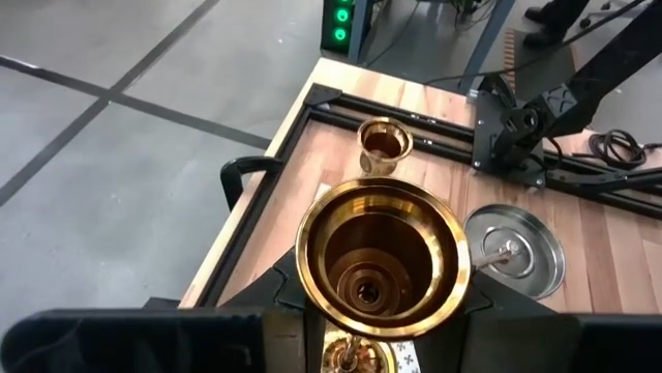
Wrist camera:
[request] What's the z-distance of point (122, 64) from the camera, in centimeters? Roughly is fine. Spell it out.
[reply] one hundred ninety-five centimetres
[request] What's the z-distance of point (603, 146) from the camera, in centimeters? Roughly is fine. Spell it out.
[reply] sixty-three centimetres
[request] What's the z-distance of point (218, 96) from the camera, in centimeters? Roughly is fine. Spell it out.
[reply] one hundred eighty-six centimetres
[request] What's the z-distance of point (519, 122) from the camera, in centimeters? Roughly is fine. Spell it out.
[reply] fifty-two centimetres
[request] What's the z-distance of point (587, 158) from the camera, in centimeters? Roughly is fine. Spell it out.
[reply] sixty-three centimetres
